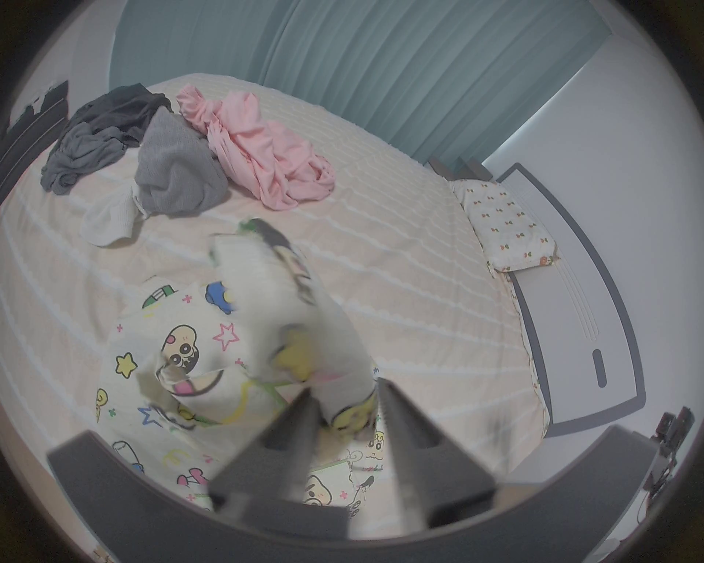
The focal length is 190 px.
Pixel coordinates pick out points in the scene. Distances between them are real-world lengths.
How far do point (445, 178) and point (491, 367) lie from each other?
1234 millimetres

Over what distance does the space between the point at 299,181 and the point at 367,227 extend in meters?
0.17

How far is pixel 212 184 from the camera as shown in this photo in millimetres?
219

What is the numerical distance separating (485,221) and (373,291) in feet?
2.69

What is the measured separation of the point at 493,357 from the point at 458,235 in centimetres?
44.5

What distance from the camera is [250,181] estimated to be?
253mm

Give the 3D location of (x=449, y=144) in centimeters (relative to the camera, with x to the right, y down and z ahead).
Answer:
(76.3, -105.8, 117.1)

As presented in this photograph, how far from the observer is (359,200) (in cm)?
43.7

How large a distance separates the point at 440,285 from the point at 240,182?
454mm

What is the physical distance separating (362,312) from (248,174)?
0.28 meters

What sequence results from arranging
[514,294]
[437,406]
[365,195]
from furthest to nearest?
[514,294]
[365,195]
[437,406]

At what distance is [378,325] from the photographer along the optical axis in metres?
0.29

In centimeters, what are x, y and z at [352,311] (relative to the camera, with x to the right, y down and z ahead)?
(0.2, 4.5, 27.8)

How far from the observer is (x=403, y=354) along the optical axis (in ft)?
0.93

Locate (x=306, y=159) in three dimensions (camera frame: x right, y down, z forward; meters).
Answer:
(-0.084, -0.230, 0.315)

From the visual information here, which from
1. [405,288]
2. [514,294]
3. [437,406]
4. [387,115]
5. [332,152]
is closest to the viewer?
[437,406]

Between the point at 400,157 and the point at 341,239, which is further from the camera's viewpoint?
the point at 400,157

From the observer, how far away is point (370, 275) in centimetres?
33.1

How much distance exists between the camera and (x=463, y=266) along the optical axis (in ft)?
1.79

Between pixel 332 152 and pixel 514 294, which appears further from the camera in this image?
pixel 514 294

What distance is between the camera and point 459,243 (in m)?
0.62

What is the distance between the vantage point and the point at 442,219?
0.65 meters

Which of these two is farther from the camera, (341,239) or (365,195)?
(365,195)
